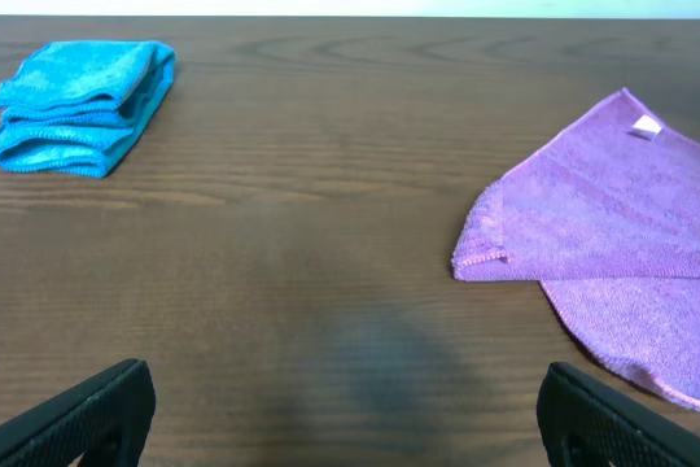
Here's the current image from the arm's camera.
fingers-to-cloth @ (x=82, y=96) vertical offset, tool frame = Up: 2.8cm.
forward fingertip travel left to the cloth @ (x=82, y=96) = 25.0cm.
sideways move to the cloth @ (x=82, y=96) = Left: 19.3cm.
